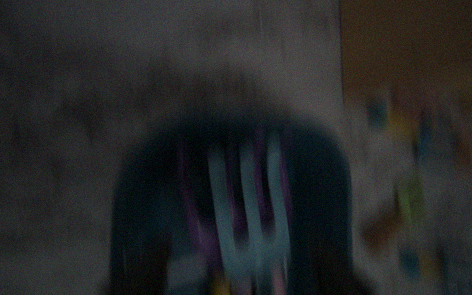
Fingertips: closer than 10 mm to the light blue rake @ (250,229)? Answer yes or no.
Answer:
No
